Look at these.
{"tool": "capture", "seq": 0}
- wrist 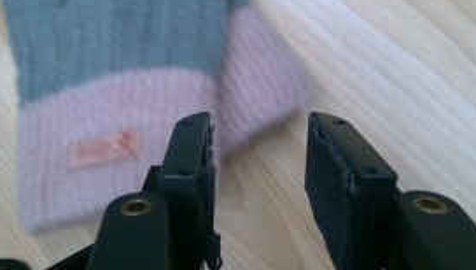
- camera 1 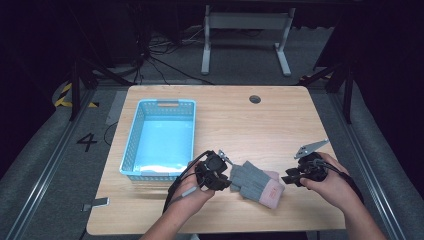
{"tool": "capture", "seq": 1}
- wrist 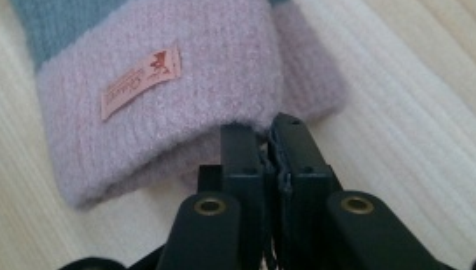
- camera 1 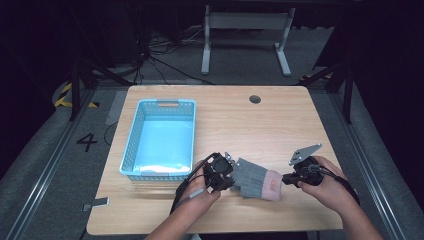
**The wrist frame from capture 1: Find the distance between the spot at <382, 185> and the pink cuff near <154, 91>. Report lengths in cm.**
10.9cm.

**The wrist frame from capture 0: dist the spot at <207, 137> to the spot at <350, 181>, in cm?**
3.6cm.

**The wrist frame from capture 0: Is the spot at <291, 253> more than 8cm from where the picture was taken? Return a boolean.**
True

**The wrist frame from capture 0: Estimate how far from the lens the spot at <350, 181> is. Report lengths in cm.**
7.3cm.

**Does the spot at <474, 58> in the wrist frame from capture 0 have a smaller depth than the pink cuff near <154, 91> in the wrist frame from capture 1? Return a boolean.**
False

